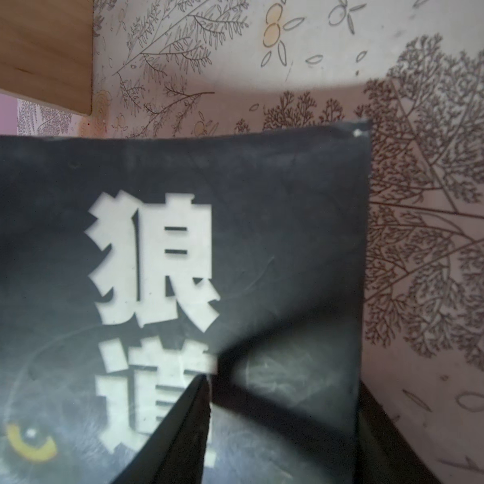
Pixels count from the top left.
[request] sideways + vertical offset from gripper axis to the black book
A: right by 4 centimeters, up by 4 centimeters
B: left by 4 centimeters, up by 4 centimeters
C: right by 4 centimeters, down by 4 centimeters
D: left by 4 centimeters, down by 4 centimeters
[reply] B
